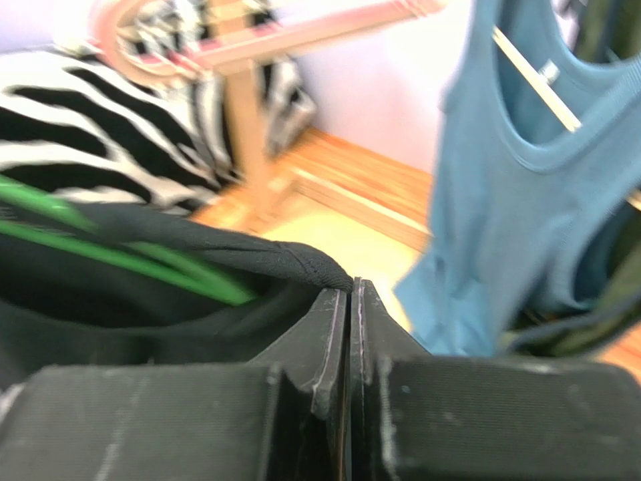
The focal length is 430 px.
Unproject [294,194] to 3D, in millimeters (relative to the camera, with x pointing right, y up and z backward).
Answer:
(-47, 87, -825)

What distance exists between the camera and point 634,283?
27.1 centimetres

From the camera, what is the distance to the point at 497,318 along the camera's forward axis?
445mm

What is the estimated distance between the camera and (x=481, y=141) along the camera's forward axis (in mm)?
434

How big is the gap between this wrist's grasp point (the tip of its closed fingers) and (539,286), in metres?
0.271

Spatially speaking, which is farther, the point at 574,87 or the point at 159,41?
the point at 159,41

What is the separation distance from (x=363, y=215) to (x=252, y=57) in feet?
1.216

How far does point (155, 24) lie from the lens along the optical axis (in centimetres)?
75.7

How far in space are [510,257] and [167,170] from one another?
0.577 m

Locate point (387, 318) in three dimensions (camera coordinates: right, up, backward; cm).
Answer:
(1.6, -1.9, -10.4)

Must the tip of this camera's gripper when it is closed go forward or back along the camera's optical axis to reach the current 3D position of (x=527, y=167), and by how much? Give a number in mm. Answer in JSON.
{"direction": "forward", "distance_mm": 188}

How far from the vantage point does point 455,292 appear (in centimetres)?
54.5

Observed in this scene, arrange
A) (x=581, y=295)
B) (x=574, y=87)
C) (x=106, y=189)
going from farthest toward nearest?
(x=106, y=189), (x=581, y=295), (x=574, y=87)

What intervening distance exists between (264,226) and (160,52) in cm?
34.3

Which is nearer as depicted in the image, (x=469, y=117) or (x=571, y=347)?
(x=571, y=347)

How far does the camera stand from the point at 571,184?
0.286m

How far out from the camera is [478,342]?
0.510m

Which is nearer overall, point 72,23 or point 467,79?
point 467,79

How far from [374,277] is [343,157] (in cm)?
33.1

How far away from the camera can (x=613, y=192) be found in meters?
0.242

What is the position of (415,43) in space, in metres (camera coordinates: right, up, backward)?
(0.162, 0.333, -0.716)

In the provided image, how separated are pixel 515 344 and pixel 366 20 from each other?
402 mm

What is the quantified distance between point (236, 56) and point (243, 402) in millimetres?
453

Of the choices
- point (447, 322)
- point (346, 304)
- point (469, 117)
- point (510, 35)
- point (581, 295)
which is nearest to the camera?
point (346, 304)

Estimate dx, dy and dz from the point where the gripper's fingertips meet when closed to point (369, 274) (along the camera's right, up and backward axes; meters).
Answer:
(0.071, -0.039, -0.541)

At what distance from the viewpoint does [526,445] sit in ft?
0.097

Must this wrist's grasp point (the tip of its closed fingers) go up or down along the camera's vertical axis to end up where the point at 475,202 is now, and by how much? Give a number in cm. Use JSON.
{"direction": "up", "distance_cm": 5.8}
